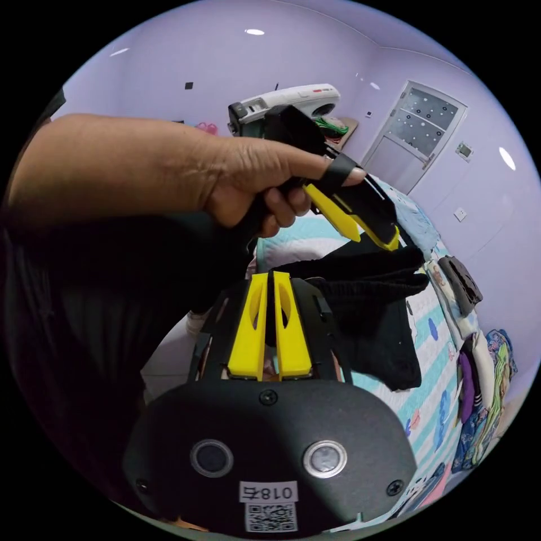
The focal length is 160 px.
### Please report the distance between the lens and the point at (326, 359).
It's roughly 61 mm from the lens.

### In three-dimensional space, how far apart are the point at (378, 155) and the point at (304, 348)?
Roughly 2271 mm in a straight line.

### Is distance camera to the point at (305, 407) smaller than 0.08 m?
Yes

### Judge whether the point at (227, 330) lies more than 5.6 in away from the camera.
No

